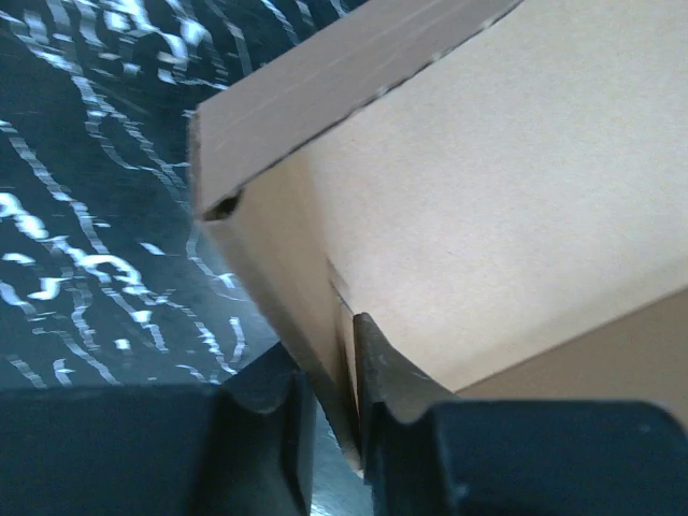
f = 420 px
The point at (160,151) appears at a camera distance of 20.7 centimeters.
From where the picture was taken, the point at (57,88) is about 19.6 centimeters away.
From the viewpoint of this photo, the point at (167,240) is 21.9 centimeters away.
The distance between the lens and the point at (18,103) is 19.6 centimeters.
